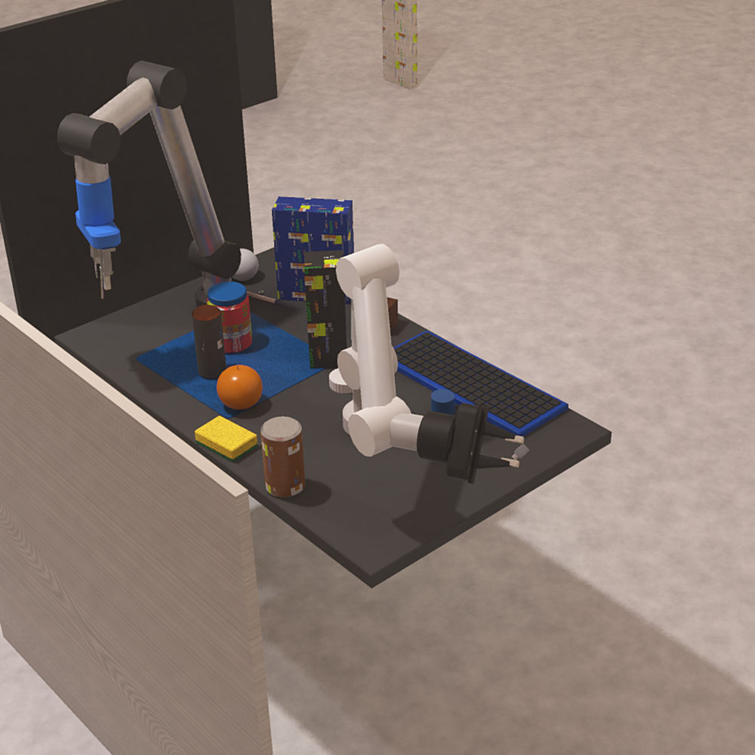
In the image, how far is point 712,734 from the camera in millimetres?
2637

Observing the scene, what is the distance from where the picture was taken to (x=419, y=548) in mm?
2110

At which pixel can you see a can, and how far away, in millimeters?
[209, 341], 2468 millimeters

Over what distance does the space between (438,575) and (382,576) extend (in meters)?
0.985

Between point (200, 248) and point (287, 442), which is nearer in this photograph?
point (287, 442)

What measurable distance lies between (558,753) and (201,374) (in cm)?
100.1

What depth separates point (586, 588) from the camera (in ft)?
9.826

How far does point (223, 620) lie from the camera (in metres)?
1.956

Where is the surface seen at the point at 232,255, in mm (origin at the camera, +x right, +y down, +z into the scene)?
(-287, -240, 2666)

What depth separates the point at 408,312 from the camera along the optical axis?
401.8 cm

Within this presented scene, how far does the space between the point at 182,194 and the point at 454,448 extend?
838 mm

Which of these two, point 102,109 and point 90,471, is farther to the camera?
point 102,109

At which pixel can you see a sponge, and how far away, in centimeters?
[226, 439], 231.5 centimeters

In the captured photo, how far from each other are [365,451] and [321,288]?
1.516 feet

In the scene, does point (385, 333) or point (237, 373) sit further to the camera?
point (237, 373)

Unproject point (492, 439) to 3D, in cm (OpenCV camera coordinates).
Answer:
(19.9, 10.8, 234.1)

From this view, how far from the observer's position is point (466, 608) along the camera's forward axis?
9.682 feet

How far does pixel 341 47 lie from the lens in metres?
5.937

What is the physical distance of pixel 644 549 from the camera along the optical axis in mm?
3101
